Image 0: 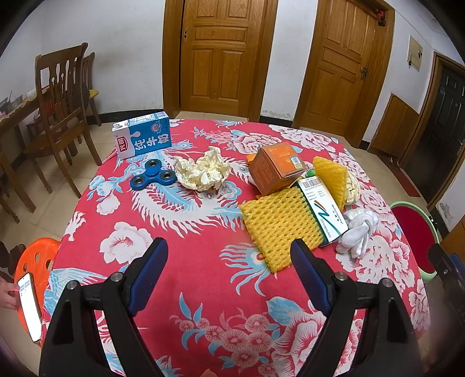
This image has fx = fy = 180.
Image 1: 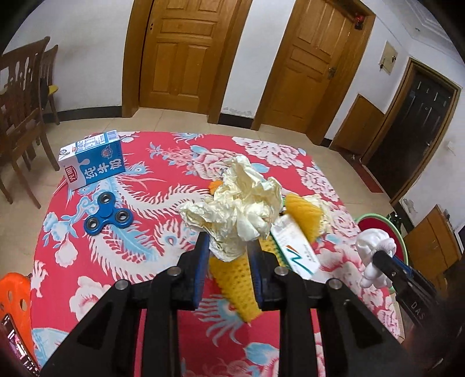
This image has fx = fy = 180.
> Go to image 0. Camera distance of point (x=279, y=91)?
147 centimetres
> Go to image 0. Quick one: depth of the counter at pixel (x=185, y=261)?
18 centimetres
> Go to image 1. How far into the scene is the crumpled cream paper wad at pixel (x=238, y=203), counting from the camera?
11 centimetres
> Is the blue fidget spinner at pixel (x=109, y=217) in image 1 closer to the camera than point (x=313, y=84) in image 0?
yep
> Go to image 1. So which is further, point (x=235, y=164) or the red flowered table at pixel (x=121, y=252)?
the red flowered table at pixel (x=121, y=252)
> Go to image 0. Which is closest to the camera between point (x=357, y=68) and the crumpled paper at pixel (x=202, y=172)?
the crumpled paper at pixel (x=202, y=172)
